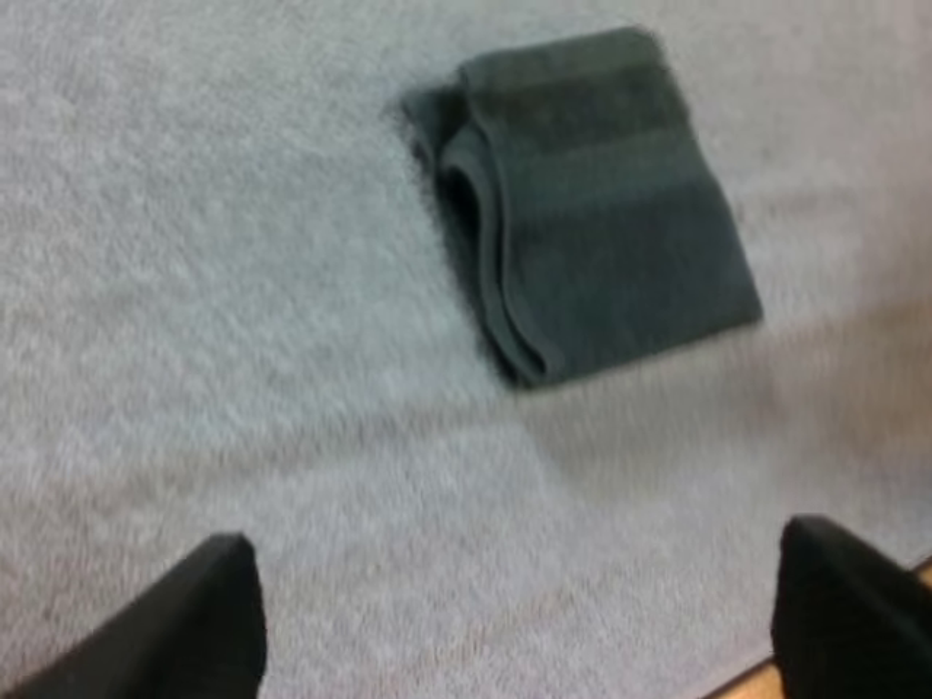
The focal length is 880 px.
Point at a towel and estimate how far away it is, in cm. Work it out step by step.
Location: (584, 195)
Edges: (527, 48), (639, 358)
Apparent size = √((639 - 527)² + (358 - 48)²) = 330 px
Real size ≈ 15.1 cm
Depth = focal length × real size / apparent size = 880 × 15.1 / 330 = 40.3 cm
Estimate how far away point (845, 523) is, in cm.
44.8
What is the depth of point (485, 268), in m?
0.369
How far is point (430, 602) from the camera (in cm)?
32.3
